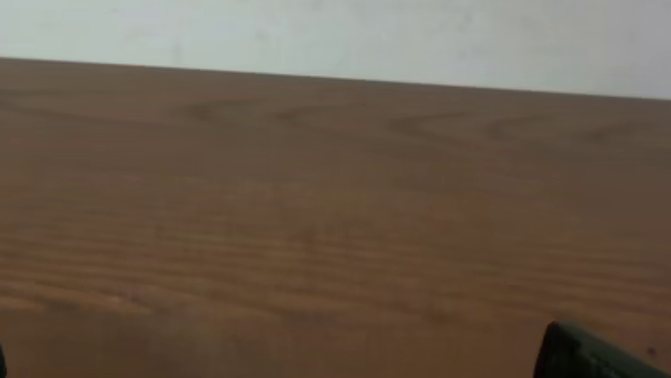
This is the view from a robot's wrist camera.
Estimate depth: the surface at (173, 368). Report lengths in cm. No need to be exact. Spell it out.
twenty-nine centimetres

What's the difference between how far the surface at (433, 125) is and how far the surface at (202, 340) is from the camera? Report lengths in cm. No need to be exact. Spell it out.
twenty-six centimetres

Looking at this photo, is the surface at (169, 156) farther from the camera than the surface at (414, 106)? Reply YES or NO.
NO

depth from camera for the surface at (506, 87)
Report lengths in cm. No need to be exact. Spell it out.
sixty-seven centimetres

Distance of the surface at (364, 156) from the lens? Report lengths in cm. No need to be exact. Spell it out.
fifty centimetres

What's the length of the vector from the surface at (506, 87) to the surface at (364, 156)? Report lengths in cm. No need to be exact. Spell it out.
twenty-six centimetres

